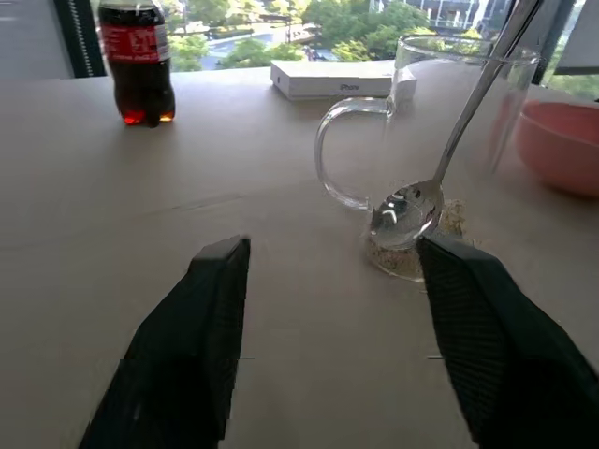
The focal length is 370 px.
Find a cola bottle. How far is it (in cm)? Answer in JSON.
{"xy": [132, 23], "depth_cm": 30.2}
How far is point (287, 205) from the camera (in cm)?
24.5
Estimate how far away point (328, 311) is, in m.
0.17
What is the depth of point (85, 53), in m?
0.65
